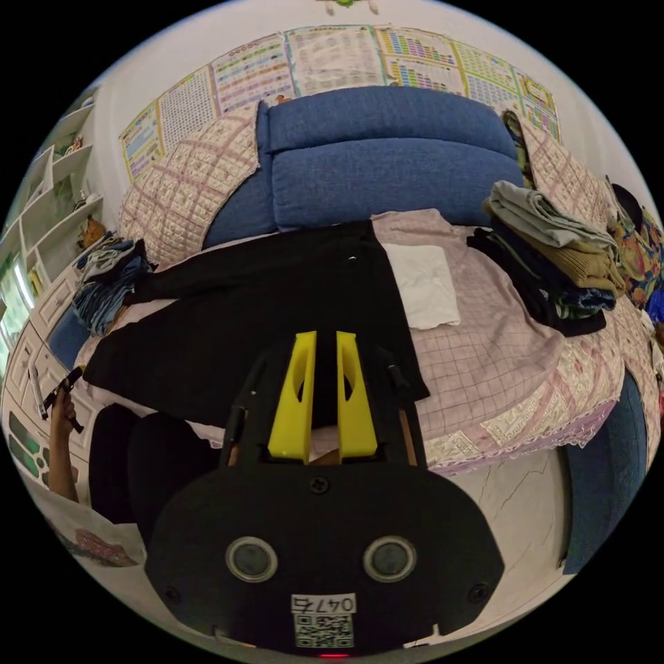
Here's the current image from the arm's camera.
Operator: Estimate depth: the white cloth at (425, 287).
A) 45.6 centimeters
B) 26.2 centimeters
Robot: A)
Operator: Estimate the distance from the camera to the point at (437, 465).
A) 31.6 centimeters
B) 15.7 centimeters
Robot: A)
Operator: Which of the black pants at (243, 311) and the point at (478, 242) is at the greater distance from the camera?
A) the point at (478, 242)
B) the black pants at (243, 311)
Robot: A)
